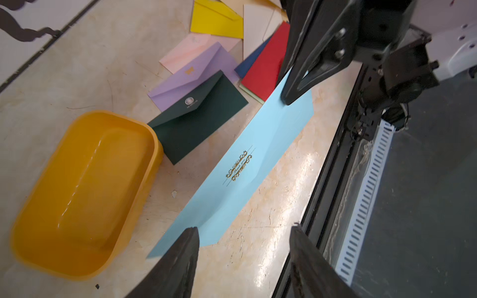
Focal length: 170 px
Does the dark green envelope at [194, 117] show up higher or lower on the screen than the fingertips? higher
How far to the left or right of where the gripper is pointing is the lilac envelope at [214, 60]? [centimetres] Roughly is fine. 7 left
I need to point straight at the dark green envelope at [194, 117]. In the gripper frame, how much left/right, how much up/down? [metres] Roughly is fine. 0.11 left, 0.04 down
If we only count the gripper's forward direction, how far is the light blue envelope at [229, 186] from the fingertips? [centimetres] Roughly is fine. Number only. 7
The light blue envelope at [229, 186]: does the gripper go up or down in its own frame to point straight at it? down
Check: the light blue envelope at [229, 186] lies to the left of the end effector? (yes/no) yes
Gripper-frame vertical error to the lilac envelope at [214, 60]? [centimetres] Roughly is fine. 7 up
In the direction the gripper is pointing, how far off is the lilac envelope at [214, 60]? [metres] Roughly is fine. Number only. 0.41
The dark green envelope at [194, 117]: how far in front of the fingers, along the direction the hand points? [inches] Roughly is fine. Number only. 12
